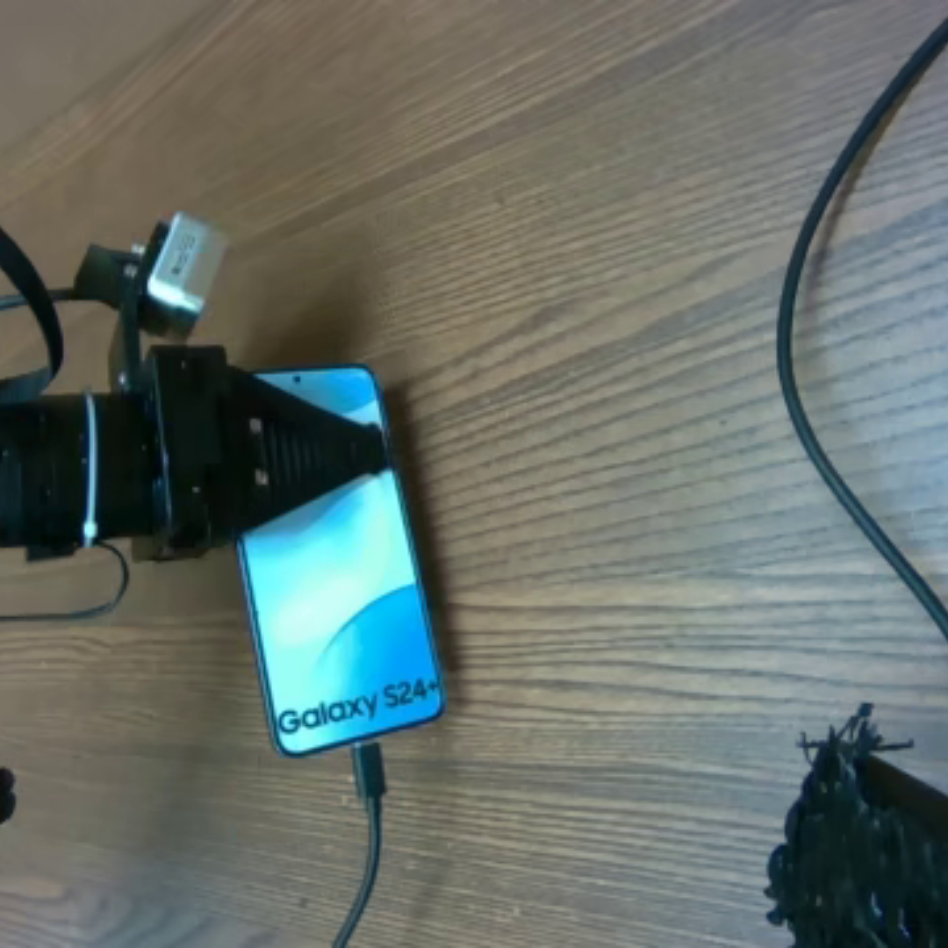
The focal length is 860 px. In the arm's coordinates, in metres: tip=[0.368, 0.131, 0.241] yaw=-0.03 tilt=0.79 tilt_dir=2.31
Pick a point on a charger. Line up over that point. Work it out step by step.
Charger: at (788, 317)
Spot straight below the gripper: (817, 635)
Gap right in the image ≈ -0.003 m
Gap up in the image ≈ 0.113 m
Image right, in the arm's axes = (cos(yaw), sin(yaw)) = (cos(-0.03), sin(-0.03)) = (1.000, -0.030)
Image up, in the arm's axes = (-sin(yaw), cos(yaw)) = (0.030, 1.000)
Move = gap right * image right + gap up * image up = -0.003 * (1.000, -0.030) + 0.113 * (0.030, 1.000) = (0.000, 0.113) m
Target = tip + move = (0.368, 0.131) + (0.000, 0.113) = (0.368, 0.244) m
Distance to move = sqrt(0.000^2 + 0.113^2) = 0.113 m
Already lined up (within 0.02 m)? 0.113 >= 0.02, so no
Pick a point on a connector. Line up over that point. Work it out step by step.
Connector: at (369, 780)
Spot straight below the gripper: (817, 635)
Gap right in the image ≈ -0.178 m
Gap up in the image ≈ -0.070 m
Image right, in the arm's axes = (cos(yaw), sin(yaw)) = (cos(-0.03), sin(-0.03)) = (1.000, -0.030)
Image up, in the arm's axes = (-sin(yaw), cos(yaw)) = (0.030, 1.000)
Move = gap right * image right + gap up * image up = -0.178 * (1.000, -0.030) + (-0.070) * (0.030, 1.000) = (-0.180, -0.065) m
Target = tip + move = (0.368, 0.131) + (-0.180, -0.065) = (0.188, 0.066) m
Distance to move = sqrt((-0.180)^2 + (-0.065)^2) = 0.191 m
Already lined up (within 0.02 m)? 0.191 >= 0.02, so no
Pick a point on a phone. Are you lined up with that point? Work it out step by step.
Phone: at (341, 612)
Spot straight below the gripper: (817, 635)
Gap right in the image ≈ -0.171 m
Gap up in the image ≈ 0.004 m
Image right, in the arm's axes = (cos(yaw), sin(yaw)) = (cos(-0.03), sin(-0.03)) = (1.000, -0.030)
Image up, in the arm's axes = (-sin(yaw), cos(yaw)) = (0.030, 1.000)
Move = gap right * image right + gap up * image up = -0.171 * (1.000, -0.030) + 0.004 * (0.030, 1.000) = (-0.171, 0.009) m
Target = tip + move = (0.368, 0.131) + (-0.171, 0.009) = (0.197, 0.140) m
Distance to move = sqrt((-0.171)^2 + 0.009^2) = 0.171 m
Lined up (within 0.02 m)? 0.171 >= 0.02, so no
